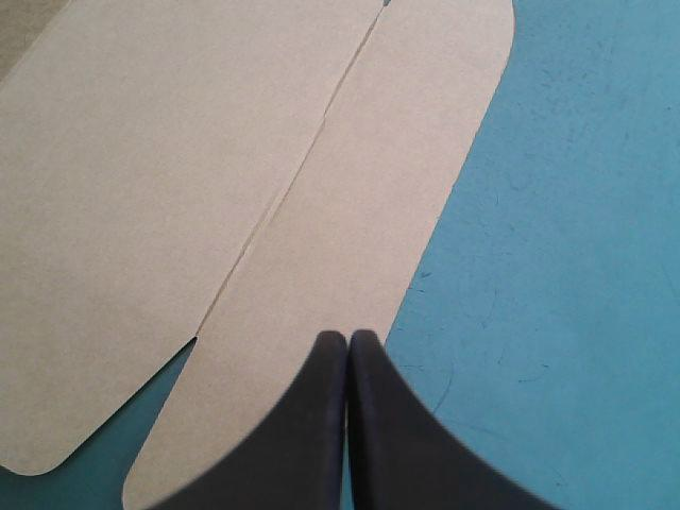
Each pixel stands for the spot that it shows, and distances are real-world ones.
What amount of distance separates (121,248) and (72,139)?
0.080 m

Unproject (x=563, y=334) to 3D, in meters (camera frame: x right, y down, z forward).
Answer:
(0.138, 0.064, 0.326)

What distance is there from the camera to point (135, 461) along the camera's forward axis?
0.280 m

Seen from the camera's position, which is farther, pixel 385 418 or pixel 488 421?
pixel 488 421

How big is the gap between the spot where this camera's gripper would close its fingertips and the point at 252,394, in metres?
0.191

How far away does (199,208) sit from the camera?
1.078 ft

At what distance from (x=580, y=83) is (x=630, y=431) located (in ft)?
0.787

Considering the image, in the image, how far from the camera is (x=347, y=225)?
13.19 inches

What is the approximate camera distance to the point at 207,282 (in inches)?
12.37

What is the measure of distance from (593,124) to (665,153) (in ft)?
0.179

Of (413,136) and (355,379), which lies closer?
(355,379)

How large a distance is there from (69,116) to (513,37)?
0.317 meters

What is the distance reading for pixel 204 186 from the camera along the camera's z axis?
0.334 metres

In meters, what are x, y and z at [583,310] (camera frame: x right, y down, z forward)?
(0.154, 0.051, 0.332)

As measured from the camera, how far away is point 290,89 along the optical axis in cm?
36.3

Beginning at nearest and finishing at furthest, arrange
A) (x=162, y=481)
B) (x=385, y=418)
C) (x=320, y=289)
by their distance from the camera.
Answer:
(x=385, y=418), (x=162, y=481), (x=320, y=289)

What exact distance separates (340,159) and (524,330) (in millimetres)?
159

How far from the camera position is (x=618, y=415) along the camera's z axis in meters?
0.313

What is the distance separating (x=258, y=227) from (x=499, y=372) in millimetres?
170

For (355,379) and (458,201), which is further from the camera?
(458,201)

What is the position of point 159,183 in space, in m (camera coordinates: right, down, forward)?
(-0.113, -0.030, 0.331)

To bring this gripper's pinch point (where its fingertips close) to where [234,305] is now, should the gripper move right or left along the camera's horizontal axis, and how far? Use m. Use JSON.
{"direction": "left", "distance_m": 0.063}

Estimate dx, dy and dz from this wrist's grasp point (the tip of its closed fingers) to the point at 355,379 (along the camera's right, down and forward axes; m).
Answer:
(0.002, -0.005, -0.026)

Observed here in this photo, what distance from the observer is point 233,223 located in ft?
1.076

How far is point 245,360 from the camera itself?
0.302m

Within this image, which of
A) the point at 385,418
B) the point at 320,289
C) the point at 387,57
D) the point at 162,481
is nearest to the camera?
the point at 385,418

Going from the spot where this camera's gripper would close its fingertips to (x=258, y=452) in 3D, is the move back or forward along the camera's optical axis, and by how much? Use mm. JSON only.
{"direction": "back", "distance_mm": 50}
